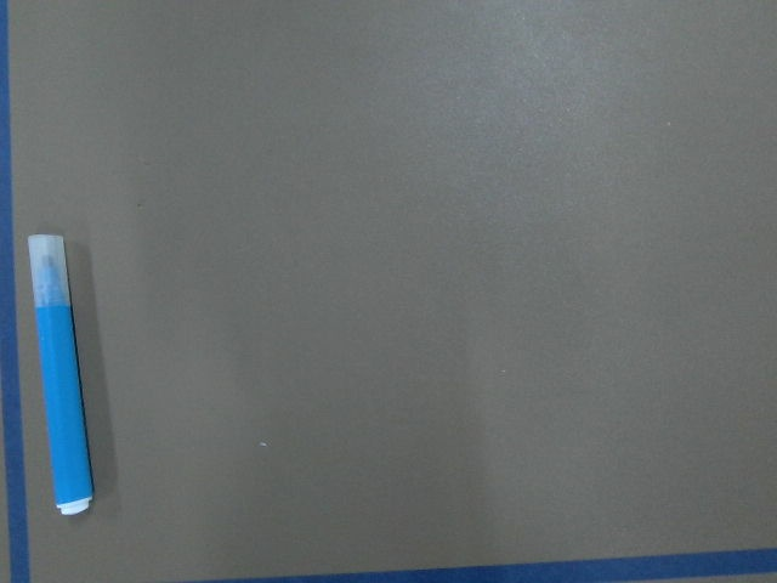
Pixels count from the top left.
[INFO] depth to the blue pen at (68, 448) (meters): 0.262
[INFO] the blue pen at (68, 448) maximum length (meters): 0.133
